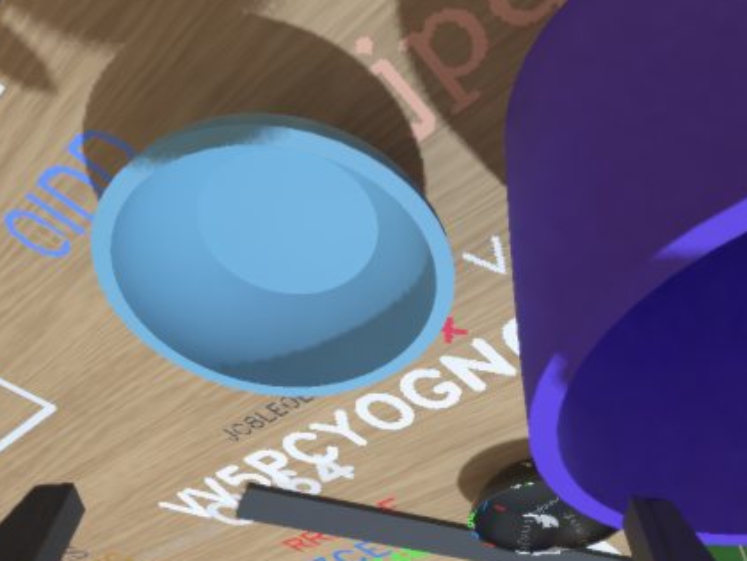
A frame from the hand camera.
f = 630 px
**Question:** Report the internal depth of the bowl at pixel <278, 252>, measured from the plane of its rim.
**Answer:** 0.9 in

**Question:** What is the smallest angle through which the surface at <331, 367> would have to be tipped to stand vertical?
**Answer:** 16 degrees

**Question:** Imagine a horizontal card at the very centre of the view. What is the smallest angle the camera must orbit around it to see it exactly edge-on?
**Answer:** 48 degrees

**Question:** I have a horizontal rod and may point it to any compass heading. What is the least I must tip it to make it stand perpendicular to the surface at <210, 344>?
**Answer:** 21 degrees

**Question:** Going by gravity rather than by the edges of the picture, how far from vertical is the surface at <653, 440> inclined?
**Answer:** 3 degrees

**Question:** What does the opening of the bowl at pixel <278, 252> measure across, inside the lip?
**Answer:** 3.1 in

